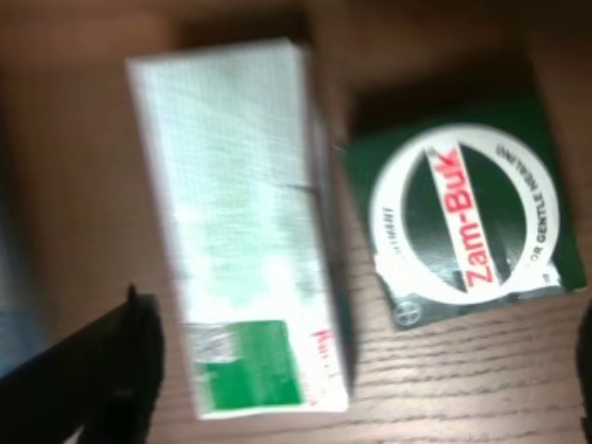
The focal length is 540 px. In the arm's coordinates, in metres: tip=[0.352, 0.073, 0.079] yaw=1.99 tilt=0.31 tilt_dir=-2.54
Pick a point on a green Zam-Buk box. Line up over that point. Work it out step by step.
Green Zam-Buk box: pixel (452, 174)
Going straight down, the gripper lands at: (383, 230)
Offset right in the picture ≈ 0.020 m
Offset up in the picture ≈ 0.017 m
Picture right, in the arm's axes = (cos(yaw), sin(yaw)) = (cos(1.99), sin(1.99)) = (-0.407, 0.913)
Picture up, in the arm's axes = (-sin(yaw), cos(yaw)) = (-0.913, -0.407)
Move = offset right * picture right + offset up * picture up = 0.020 * (-0.407, 0.913) + 0.017 * (-0.913, -0.407) = (-0.024, 0.011) m
Goal = tip + move = (0.352, 0.073) + (-0.024, 0.011) = (0.328, 0.084) m
Length of the move = sqrt((-0.024)^2 + 0.011^2) = 0.026 m
Already lined up (within 0.02 m)? 0.026 >= 0.02, so no
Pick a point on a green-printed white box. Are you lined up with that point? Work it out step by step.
Green-printed white box: pixel (226, 111)
Going straight down, the gripper lands at: (383, 230)
Offset right in the picture ≈ -0.047 m
Offset up in the picture ≈ 0.036 m
Picture right, in the arm's axes = (cos(yaw), sin(yaw)) = (cos(1.99), sin(1.99)) = (-0.407, 0.913)
Picture up, in the arm's axes = (-sin(yaw), cos(yaw)) = (-0.913, -0.407)
Move = offset right * picture right + offset up * picture up = -0.047 * (-0.407, 0.913) + 0.036 * (-0.913, -0.407) = (-0.014, -0.058) m
Goal = tip + move = (0.352, 0.073) + (-0.014, -0.058) = (0.338, 0.015) m
Length of the move = sqrt((-0.014)^2 + (-0.058)^2) = 0.060 m
Lined up (within 0.02 m)? 0.060 >= 0.02, so no
